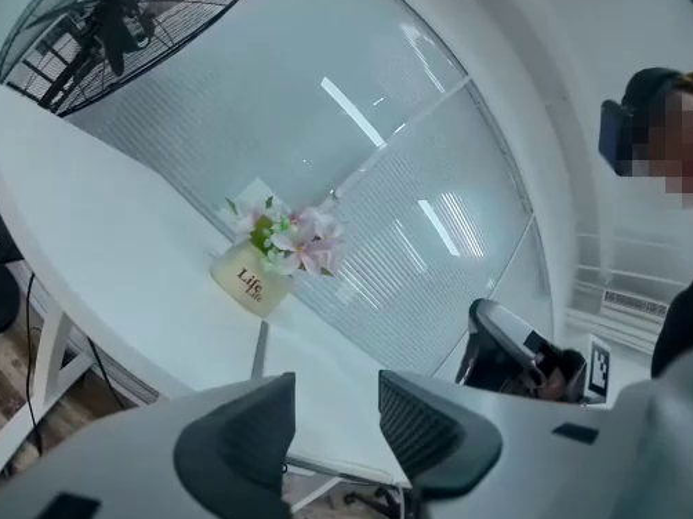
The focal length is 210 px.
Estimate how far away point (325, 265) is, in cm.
27.3
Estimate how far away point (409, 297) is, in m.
0.939
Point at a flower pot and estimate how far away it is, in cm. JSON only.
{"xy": [239, 269], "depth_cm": 27.1}
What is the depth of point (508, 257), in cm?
115.5
